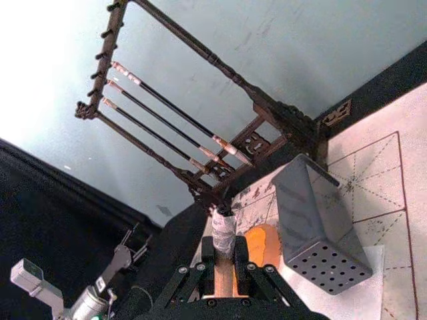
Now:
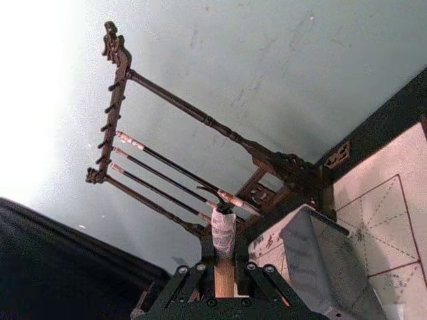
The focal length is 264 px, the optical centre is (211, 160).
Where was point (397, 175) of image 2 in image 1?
[397, 132]
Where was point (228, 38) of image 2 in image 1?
out of view
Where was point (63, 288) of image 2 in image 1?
[47, 224]
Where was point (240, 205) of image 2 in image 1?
[233, 153]
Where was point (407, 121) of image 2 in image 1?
[415, 80]
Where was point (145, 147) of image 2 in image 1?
[141, 82]
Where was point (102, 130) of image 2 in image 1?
[96, 58]
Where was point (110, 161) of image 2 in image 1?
[102, 95]
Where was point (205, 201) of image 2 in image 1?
[199, 146]
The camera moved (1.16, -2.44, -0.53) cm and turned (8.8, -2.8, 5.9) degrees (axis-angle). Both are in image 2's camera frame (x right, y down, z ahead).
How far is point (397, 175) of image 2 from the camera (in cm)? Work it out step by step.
In image 1: (397, 132)
Lens distortion: small
Corrected for the turn = (397, 132) rotated by (-8.8, 2.8, -5.9) degrees = (413, 152)
Disparity in y = 152 − 175 = -23 px
Pixels from centre = 152 − 160 = -8 px
Depth = (focal length × move down − pixels from centre × move ahead) ÷ disparity = (264 × (-2.44) − (-8) × (-0.53)) ÷ (-23) = (-644.16 − 4.24) ÷ (-23) = -648.4 ÷ (-23) = 28.2 cm
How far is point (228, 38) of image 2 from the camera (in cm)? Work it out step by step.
In image 1: out of view, so can't triangulate
Depth ≈ 38.4 cm
